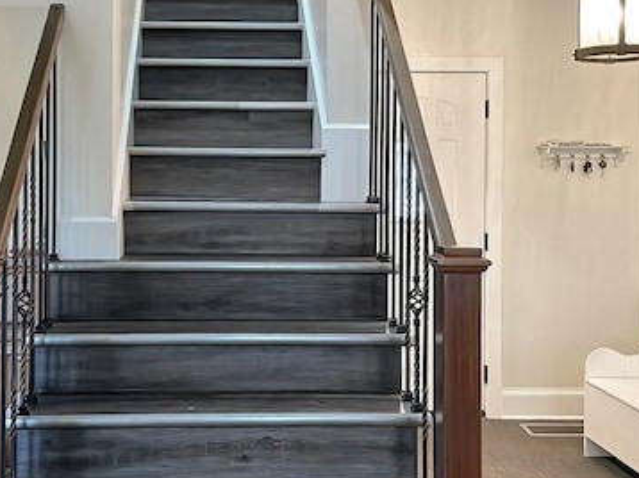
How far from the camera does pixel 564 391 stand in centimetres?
516

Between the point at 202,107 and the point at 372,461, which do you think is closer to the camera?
the point at 372,461

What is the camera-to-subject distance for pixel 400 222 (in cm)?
284

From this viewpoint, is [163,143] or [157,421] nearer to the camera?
[157,421]

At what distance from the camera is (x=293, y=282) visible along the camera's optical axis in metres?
3.00

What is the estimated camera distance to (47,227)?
111 inches

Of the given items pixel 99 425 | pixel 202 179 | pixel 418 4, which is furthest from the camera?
pixel 418 4

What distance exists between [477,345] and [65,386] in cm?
128

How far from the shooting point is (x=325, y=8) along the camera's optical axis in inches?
135

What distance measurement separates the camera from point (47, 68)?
2.58 metres

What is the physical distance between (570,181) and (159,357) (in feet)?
10.4

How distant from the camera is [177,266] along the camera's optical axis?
292 cm

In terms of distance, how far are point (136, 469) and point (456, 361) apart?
0.97 meters

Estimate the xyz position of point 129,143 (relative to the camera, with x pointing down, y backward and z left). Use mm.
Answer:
(-397, -3493, 790)

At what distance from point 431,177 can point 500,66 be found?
9.28 feet

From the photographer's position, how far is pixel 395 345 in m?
2.72

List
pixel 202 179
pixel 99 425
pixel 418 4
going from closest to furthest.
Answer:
pixel 99 425
pixel 202 179
pixel 418 4

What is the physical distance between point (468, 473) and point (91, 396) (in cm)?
115

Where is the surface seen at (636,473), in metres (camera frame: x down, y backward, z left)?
(1.09, -4.15, -1.46)

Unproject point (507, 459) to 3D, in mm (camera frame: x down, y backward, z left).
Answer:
(1094, -4386, -926)

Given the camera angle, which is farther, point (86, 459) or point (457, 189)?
point (457, 189)

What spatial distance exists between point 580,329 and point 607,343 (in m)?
0.18

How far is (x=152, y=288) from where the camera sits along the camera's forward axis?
2926mm
